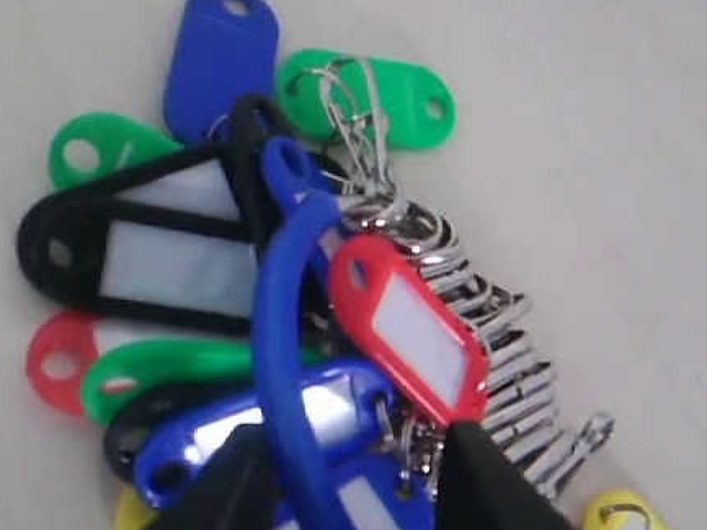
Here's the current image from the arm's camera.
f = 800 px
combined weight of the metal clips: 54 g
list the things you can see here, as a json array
["red key tags", "green key tags", "blue key tags", "black key tags", "curved blue strip", "metal clips", "metal rings", "round yellow object", "pale surface", "dark gripper fingers"]
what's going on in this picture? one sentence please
a pile of colorful plastic key tags and metal clips sits on a pale surface, with a curved blue strip and dark gripper fingers in front.
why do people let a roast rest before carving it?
resting lets the juices settle so the meat stays moist when it's sliced.
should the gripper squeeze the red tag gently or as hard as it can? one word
gently
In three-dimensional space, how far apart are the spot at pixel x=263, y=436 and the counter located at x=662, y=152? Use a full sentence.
The real-world distance between the spot at pixel x=263, y=436 and the counter located at x=662, y=152 is approximately 15.9 cm.
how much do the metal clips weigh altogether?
54 g
